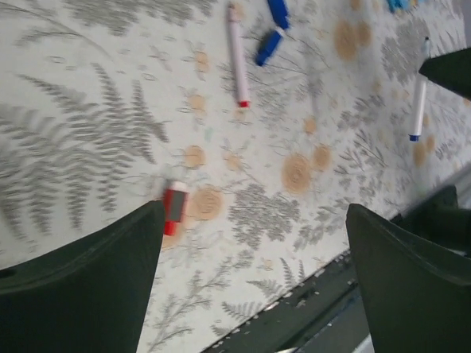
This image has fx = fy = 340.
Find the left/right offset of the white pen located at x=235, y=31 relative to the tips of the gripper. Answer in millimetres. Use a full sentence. Seen from the wrist camera, the white pen located at x=235, y=31 is offset from the fingertips by 20 millimetres left.
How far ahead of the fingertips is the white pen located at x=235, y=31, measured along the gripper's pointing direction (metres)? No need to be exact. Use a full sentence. Looking down the gripper's axis, the fingertips are behind the white pen located at x=235, y=31 by 0.19 metres.
